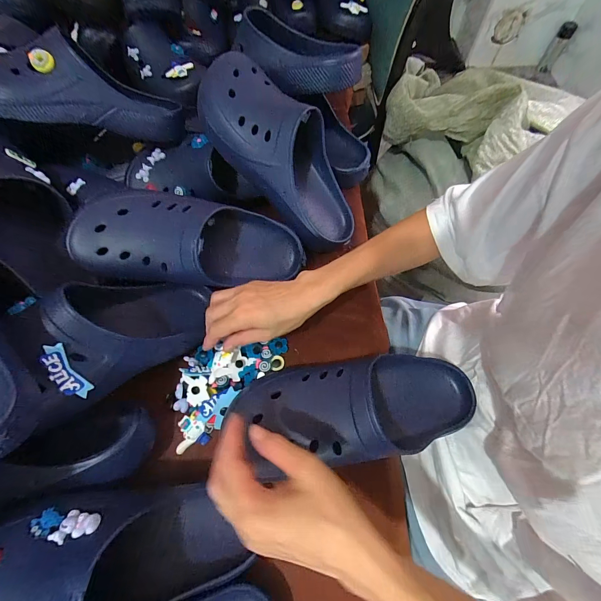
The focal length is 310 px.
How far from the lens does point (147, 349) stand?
0.35 metres

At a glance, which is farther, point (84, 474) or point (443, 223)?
point (443, 223)

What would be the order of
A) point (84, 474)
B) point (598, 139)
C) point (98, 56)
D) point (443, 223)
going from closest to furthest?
point (598, 139), point (84, 474), point (443, 223), point (98, 56)

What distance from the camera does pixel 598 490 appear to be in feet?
0.62

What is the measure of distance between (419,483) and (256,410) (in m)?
0.27

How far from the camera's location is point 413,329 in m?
0.52

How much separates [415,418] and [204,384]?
0.848 ft

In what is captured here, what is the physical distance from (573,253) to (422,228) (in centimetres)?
16.4

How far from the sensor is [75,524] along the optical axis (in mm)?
259

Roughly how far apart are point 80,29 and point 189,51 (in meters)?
0.20

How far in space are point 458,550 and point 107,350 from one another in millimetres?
475

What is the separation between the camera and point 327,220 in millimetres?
476

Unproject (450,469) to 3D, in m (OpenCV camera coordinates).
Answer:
(0.185, 0.209, 0.384)

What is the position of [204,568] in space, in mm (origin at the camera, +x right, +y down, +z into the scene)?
(-94, 262, 302)

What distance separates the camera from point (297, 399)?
33.8 cm

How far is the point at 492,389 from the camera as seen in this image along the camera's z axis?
37.7 cm

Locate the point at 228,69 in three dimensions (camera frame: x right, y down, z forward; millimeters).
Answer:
(-97, -311, 417)

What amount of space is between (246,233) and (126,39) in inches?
22.57

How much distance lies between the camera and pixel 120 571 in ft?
0.90

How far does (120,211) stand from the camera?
0.37m

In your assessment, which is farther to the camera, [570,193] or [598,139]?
[570,193]

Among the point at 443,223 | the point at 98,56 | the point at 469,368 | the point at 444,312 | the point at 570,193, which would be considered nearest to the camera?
the point at 570,193

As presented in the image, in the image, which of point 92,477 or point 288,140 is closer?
point 92,477
